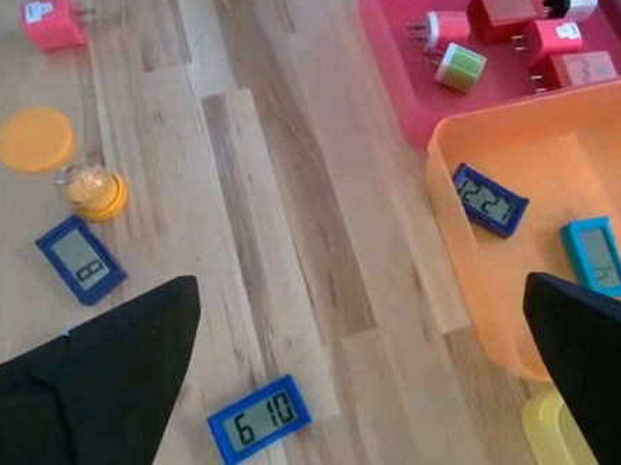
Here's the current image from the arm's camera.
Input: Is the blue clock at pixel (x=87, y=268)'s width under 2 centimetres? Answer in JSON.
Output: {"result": false}
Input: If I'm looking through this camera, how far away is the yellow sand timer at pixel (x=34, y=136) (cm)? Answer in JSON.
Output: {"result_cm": 27}
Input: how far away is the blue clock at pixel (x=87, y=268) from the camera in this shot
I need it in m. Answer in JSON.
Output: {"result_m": 0.33}
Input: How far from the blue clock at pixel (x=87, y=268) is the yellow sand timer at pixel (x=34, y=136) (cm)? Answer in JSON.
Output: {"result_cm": 11}
